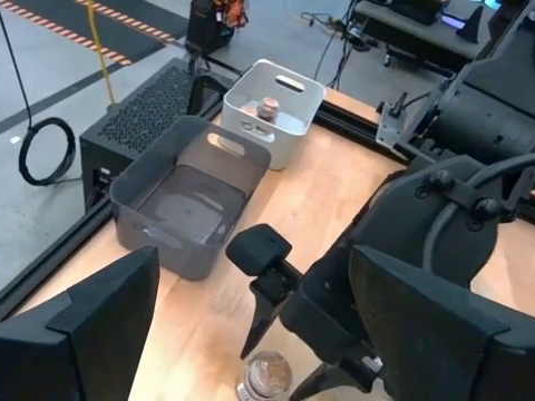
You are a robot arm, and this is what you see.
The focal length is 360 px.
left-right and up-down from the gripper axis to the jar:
right: 1.3 inches, down: 7.8 inches
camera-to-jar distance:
12.6 inches
